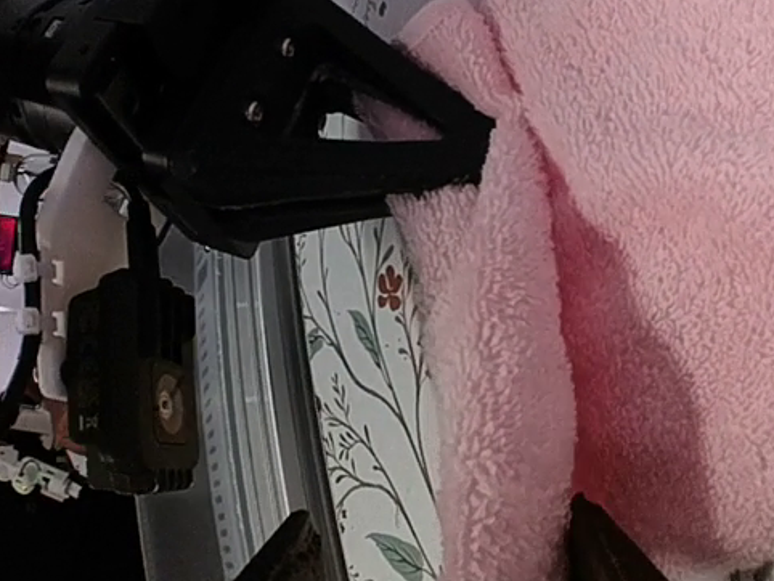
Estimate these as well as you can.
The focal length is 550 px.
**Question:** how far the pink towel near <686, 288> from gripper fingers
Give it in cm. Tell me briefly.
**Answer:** 6.6cm away.

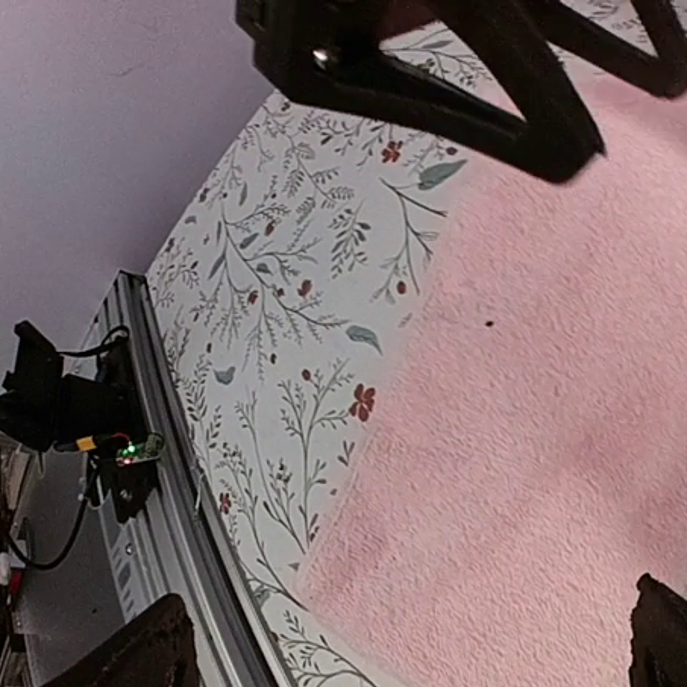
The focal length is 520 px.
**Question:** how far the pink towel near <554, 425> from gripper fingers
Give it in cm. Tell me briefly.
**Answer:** 12.7cm away.

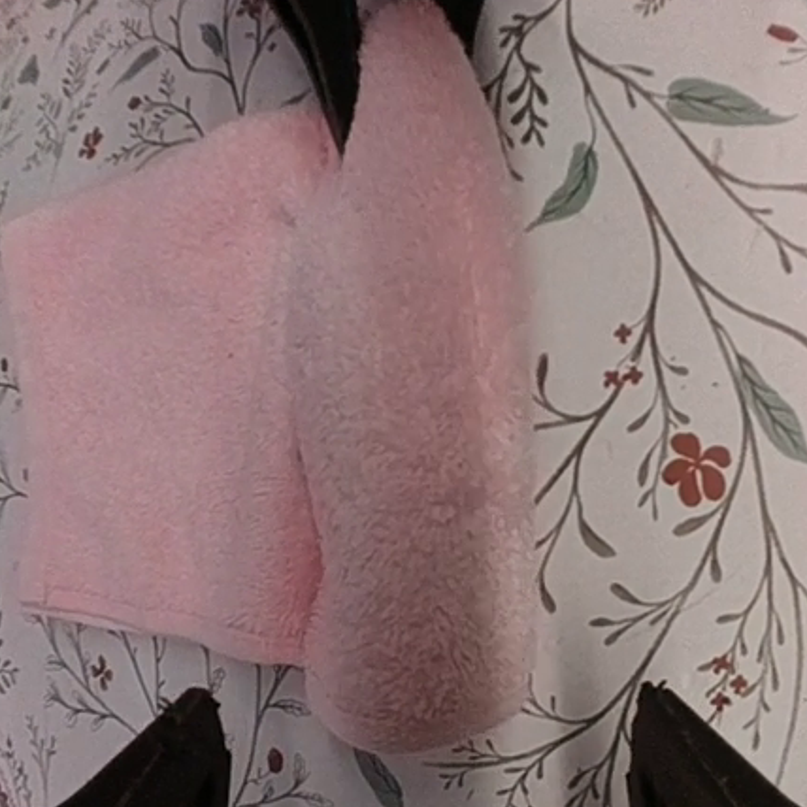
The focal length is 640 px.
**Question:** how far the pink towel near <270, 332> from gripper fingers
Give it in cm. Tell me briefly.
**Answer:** 11.0cm away.

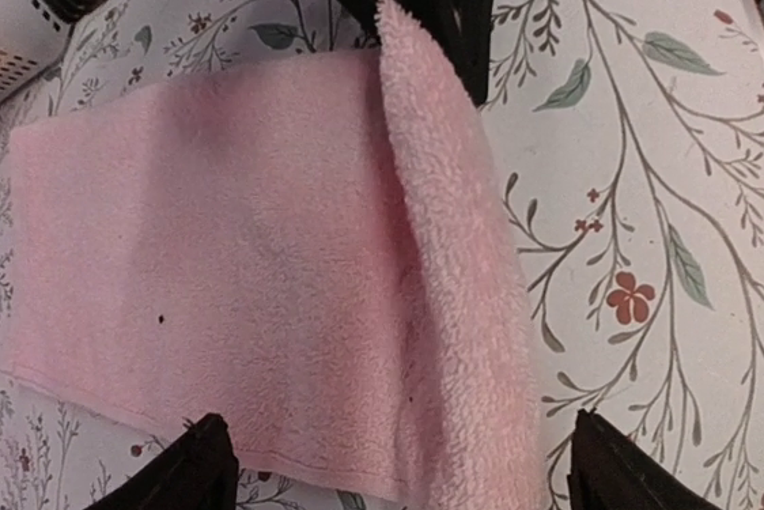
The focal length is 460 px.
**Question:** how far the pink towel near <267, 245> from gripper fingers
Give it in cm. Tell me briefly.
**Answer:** 8.7cm away.

